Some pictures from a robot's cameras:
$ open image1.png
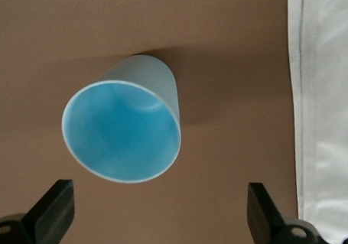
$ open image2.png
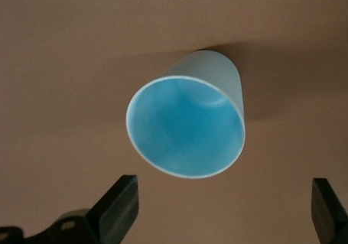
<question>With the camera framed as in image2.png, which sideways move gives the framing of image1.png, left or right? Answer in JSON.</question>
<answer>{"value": "right"}</answer>
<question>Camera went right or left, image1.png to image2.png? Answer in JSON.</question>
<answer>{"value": "left"}</answer>
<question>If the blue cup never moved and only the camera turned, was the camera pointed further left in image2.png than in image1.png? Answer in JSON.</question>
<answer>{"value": "yes"}</answer>
